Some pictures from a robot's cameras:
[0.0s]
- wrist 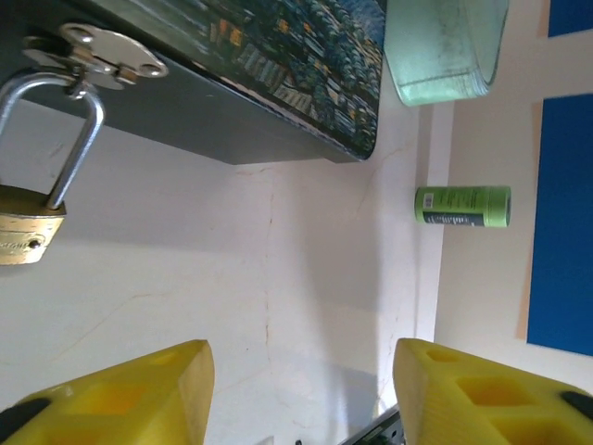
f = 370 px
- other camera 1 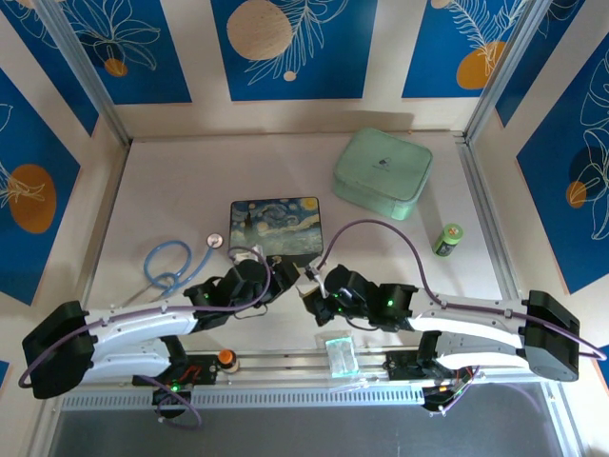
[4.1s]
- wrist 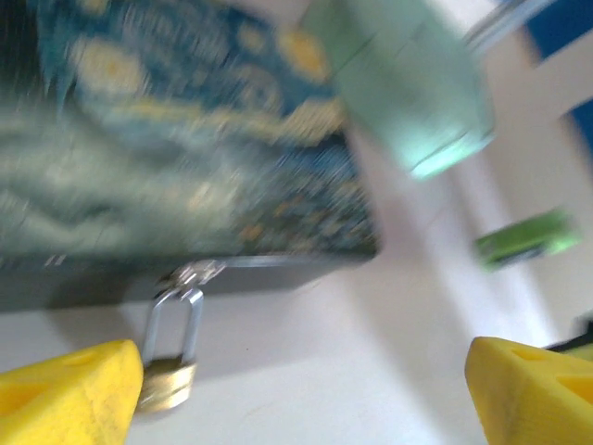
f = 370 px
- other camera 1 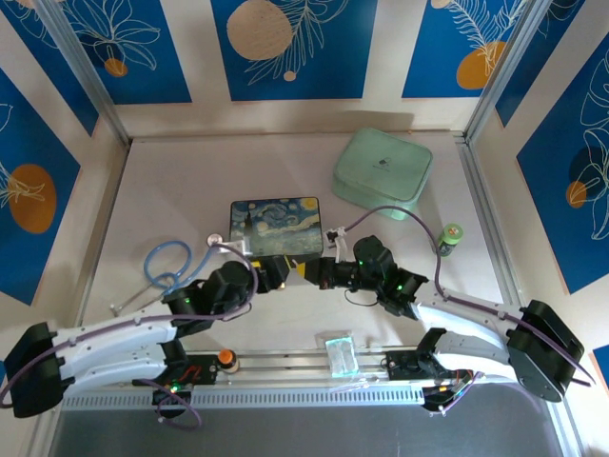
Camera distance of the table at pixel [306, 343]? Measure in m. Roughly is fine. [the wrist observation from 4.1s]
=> 0.27
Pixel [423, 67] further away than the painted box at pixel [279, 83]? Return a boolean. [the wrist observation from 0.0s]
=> true
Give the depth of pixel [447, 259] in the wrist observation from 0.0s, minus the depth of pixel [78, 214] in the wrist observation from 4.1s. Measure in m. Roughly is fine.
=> 0.53
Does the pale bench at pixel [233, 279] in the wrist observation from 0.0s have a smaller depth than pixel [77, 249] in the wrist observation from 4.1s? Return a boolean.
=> false
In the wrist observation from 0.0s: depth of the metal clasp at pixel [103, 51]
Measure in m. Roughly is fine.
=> 0.08
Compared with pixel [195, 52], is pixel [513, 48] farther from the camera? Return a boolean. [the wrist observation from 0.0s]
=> true
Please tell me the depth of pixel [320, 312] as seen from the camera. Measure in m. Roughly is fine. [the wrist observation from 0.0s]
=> 0.30
